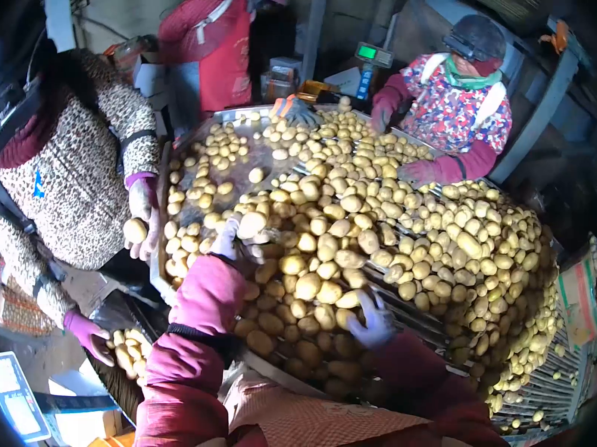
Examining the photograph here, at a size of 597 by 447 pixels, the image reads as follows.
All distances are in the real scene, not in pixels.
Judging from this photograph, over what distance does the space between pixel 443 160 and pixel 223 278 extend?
78.0 cm

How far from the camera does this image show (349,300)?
1.513ft

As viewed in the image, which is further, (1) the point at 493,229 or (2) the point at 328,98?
(2) the point at 328,98

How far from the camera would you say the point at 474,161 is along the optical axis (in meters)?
0.628

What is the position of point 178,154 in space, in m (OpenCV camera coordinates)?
(-0.421, -0.241, 0.699)

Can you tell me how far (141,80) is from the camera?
1.338 m

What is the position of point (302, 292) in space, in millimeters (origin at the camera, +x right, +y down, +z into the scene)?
(9, 137, 445)

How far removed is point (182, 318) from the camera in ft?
0.904

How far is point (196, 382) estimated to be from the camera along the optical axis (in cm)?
22.7

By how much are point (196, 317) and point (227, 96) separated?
3.707 feet

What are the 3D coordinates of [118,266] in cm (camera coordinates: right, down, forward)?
(-68.5, 16.6, 66.3)

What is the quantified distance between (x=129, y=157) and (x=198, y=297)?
1.102 ft

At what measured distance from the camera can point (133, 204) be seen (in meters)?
0.368

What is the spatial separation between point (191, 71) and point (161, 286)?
3.162 feet

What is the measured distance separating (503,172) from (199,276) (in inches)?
54.66

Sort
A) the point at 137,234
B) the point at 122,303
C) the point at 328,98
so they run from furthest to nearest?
the point at 328,98, the point at 122,303, the point at 137,234

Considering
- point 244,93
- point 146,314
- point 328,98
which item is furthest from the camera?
point 328,98

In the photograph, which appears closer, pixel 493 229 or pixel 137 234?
pixel 137 234

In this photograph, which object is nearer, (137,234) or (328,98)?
(137,234)

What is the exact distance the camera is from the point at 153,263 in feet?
1.453

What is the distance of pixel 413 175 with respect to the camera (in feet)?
2.249

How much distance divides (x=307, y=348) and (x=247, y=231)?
0.258 metres

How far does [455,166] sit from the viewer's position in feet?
2.191
